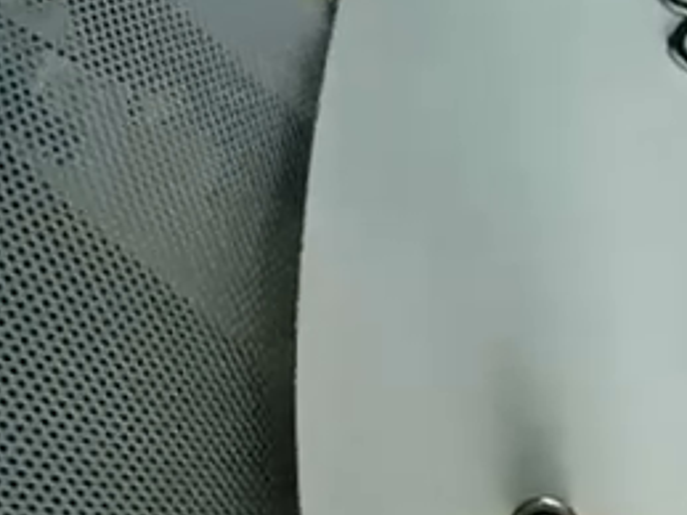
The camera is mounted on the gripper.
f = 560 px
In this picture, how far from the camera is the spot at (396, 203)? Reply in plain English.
Roughly 195 mm.

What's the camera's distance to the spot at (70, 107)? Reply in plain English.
The spot at (70, 107) sits about 163 mm away.

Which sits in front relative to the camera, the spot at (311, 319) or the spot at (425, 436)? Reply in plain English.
The nearer one is the spot at (425, 436).

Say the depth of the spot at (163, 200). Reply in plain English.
Depth: 189 mm.

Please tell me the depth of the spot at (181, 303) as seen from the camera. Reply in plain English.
It's about 189 mm away.

